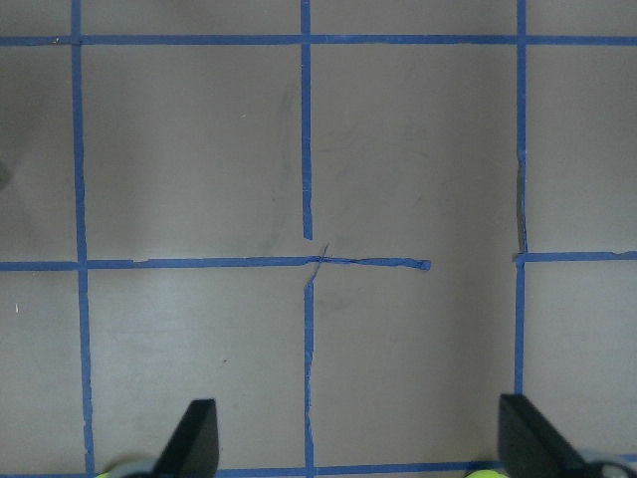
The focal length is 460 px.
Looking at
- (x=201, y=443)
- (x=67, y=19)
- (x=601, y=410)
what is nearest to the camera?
(x=201, y=443)

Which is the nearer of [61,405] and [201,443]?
[201,443]

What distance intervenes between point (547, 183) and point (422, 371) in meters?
0.253

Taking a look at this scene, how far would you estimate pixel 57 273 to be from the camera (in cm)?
49.7

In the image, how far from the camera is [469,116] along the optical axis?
19.90 inches

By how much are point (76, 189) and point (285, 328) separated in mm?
269

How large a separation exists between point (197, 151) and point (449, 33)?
30.0cm

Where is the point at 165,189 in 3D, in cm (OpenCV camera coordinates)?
(-16.5, -5.5, 49.7)

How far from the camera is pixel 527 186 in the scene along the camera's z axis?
513mm

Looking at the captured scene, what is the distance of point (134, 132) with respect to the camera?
49.1cm

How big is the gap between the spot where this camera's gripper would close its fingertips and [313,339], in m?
0.358

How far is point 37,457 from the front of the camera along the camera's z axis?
1.672 ft

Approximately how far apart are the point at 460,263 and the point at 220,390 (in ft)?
0.991

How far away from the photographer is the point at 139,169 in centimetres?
49.4

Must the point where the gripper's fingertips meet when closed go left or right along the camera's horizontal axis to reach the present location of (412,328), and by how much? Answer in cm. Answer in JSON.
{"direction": "right", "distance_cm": 9.2}

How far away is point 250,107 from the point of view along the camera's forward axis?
0.495 m

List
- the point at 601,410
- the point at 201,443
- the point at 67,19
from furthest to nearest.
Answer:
1. the point at 601,410
2. the point at 67,19
3. the point at 201,443

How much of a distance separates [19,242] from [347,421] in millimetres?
408

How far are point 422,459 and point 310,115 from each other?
1.337ft

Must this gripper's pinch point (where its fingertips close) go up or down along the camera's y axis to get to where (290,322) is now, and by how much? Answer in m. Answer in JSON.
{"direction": "down", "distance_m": 0.032}

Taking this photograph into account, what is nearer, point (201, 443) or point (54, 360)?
point (201, 443)

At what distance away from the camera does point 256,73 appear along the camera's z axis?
493 mm

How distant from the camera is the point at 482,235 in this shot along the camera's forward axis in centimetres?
51.4

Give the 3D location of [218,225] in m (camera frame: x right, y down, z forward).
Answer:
(-0.110, -0.016, 0.502)

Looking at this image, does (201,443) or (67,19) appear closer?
(201,443)

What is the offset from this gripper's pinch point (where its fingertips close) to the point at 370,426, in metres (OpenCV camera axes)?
(0.046, 0.153, 0.362)

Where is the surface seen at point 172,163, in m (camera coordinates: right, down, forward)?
(-0.157, -0.082, 0.495)
